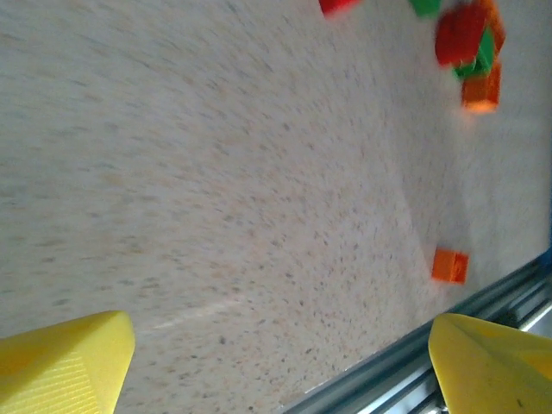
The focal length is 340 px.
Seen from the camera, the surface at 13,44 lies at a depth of 133 millimetres.
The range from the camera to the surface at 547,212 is 537 millimetres.
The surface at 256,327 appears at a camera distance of 212 millimetres.
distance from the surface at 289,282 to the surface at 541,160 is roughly 498 millimetres
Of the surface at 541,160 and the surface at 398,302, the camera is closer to the surface at 398,302.
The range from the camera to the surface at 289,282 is 225 millimetres.
